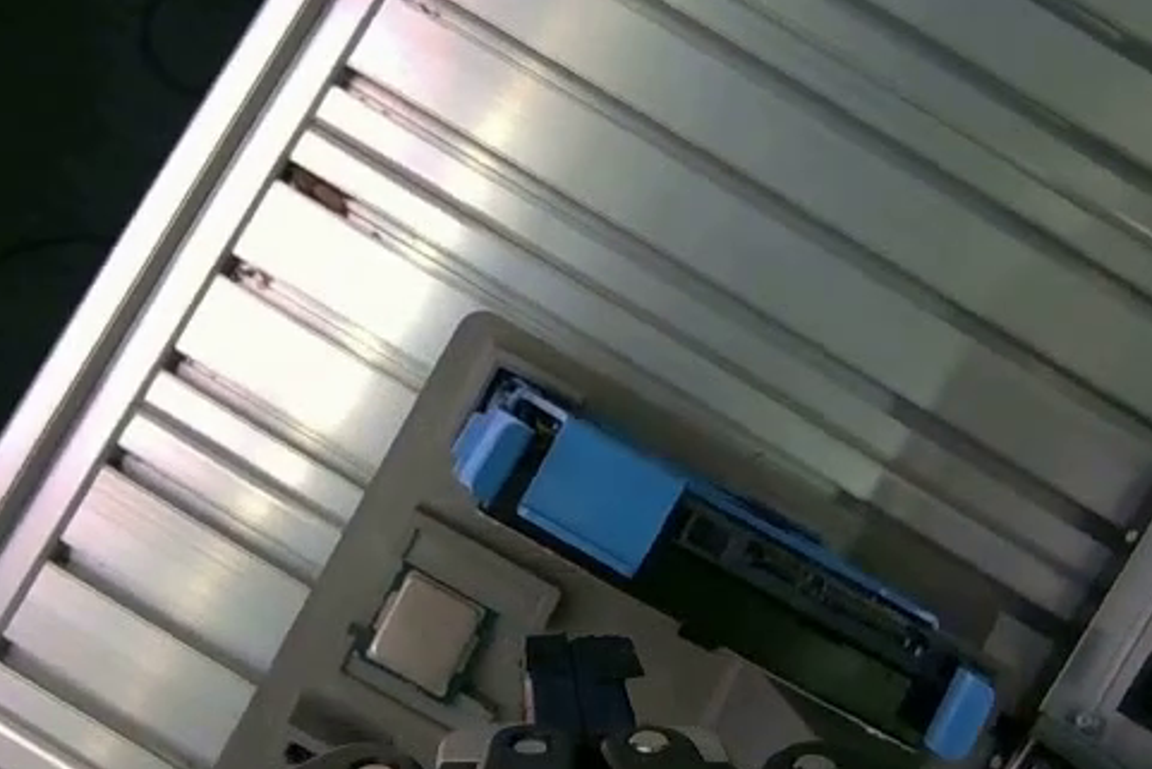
Would the disk lead if the chip at pixel (422, 631) and the disk got reeled in toward the camera together? Answer: yes
Does the disk fail to be farther from the lens than the chip at pixel (422, 631)? Answer: yes
